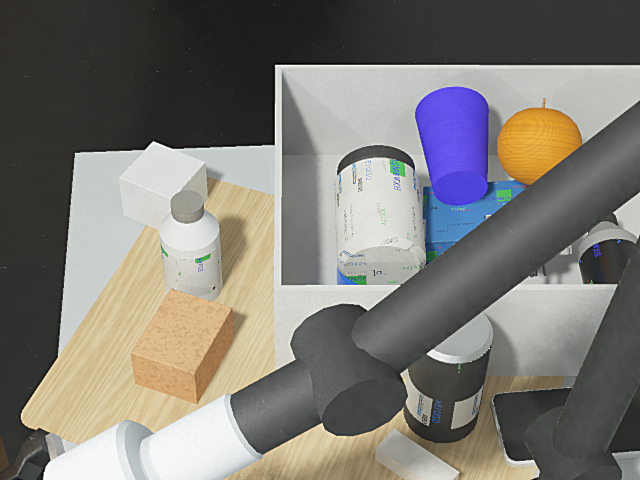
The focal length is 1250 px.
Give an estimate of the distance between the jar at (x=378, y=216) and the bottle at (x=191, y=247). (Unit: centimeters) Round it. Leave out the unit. 17
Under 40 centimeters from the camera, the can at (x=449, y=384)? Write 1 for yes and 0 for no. 0
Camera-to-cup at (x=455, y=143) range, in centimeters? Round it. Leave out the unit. 118
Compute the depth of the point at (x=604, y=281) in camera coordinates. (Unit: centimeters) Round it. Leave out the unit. 114
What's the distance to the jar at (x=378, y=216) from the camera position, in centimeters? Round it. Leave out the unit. 111
